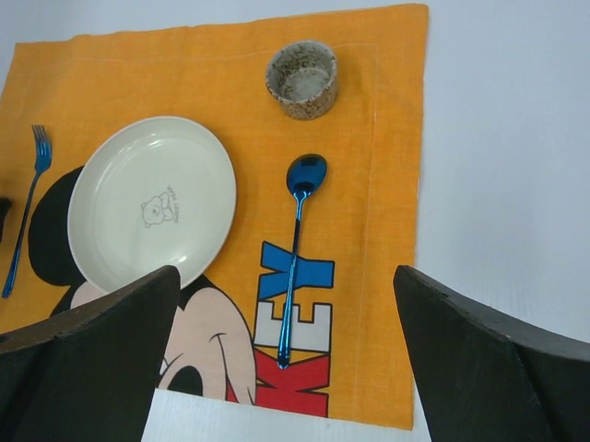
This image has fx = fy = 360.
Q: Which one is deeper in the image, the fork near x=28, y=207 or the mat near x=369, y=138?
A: The fork
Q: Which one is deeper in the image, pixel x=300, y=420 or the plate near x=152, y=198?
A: The plate near x=152, y=198
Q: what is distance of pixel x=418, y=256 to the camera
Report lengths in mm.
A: ~320 mm
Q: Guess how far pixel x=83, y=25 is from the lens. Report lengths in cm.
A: ~50.4 cm
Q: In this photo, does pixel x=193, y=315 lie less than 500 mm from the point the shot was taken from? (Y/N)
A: Y
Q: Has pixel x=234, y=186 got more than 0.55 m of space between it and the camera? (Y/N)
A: N
